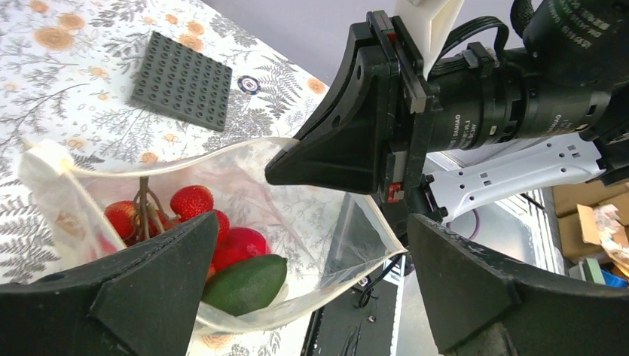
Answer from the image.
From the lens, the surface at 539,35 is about 16 centimeters away.
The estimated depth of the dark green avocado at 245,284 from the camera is 29 centimeters.
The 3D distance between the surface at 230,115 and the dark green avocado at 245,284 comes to 30 centimeters.
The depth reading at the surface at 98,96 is 42 centimeters.
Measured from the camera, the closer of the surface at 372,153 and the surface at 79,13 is the surface at 372,153.
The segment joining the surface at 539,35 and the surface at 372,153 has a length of 10 centimeters.
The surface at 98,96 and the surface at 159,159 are 12 centimeters apart.
